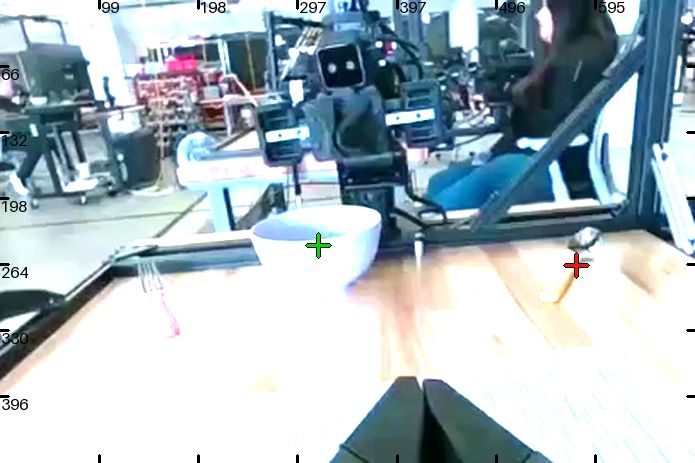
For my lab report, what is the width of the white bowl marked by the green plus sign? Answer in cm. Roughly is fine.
12 cm
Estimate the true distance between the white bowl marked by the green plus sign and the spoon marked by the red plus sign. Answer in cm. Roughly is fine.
27 cm
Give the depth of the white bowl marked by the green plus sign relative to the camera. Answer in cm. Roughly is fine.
53 cm
